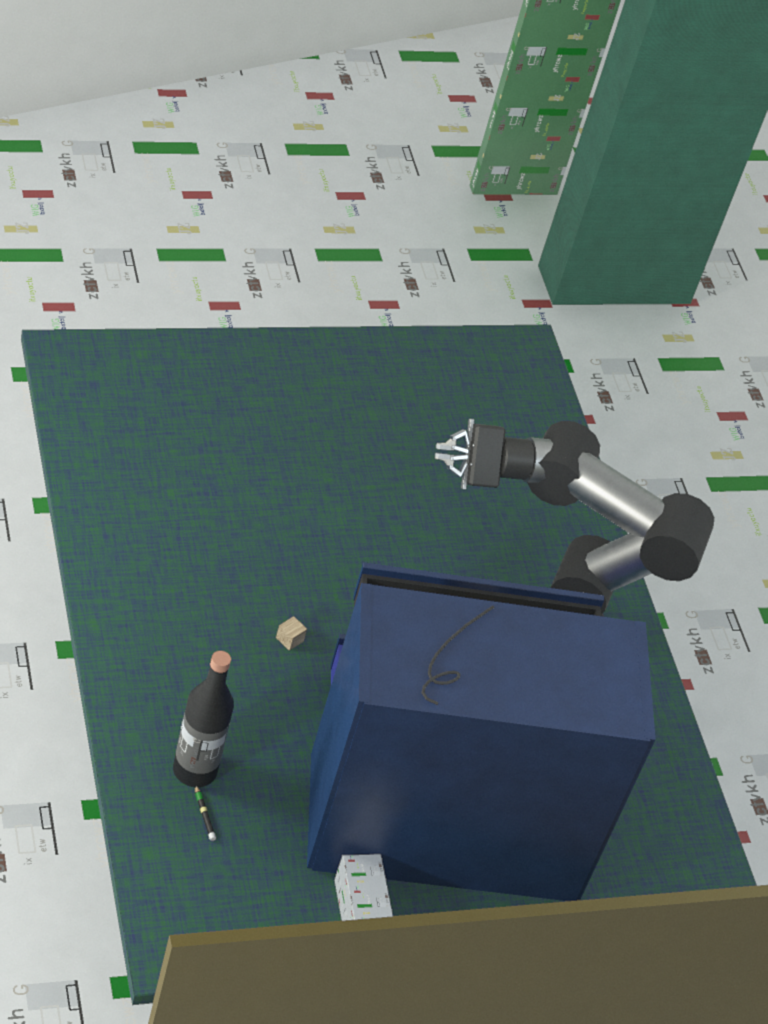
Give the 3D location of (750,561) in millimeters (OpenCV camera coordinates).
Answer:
(840, 114, 5462)

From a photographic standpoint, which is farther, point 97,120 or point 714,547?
point 97,120

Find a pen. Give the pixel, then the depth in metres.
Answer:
(205, 814), 3.935 metres

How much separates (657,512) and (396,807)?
28.79 inches

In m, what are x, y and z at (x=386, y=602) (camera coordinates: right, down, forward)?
(0.004, 0.142, 3.729)

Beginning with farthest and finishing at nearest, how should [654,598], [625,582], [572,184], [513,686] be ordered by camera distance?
[572,184], [654,598], [625,582], [513,686]

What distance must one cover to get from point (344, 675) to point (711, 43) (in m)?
2.212

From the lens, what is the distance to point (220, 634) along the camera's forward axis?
4.209 metres

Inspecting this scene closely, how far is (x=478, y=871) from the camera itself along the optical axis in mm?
3912

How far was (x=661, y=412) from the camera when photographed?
5738 mm

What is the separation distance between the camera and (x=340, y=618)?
4289mm

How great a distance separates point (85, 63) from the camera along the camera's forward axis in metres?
5.999

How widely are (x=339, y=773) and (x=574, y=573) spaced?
69.7cm

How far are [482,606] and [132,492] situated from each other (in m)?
0.902

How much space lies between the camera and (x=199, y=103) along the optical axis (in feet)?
20.266

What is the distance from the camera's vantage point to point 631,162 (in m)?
5.603

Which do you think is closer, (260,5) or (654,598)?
(654,598)

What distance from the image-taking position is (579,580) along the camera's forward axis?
13.764 feet
